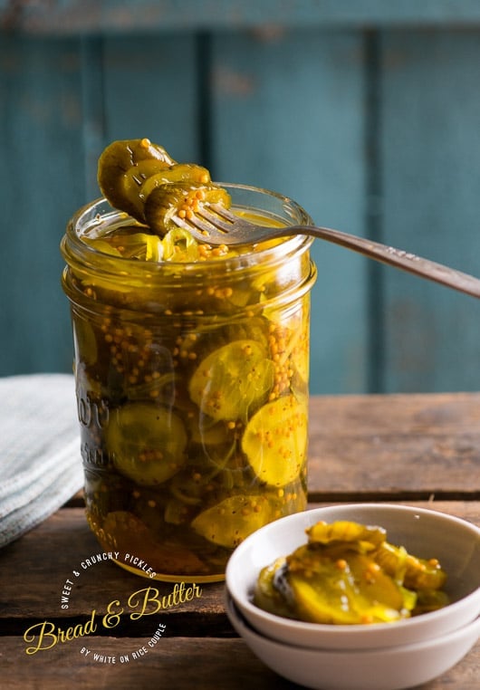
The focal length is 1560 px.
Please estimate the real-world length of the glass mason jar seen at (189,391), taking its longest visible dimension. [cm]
13.3 centimeters
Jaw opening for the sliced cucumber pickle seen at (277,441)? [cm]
3.0 centimeters
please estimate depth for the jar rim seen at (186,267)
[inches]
19.8 inches
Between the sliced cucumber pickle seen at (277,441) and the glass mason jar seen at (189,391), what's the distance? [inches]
1.5 inches
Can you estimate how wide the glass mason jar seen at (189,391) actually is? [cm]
7.6 centimeters
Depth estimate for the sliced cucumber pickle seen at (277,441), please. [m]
0.532 meters
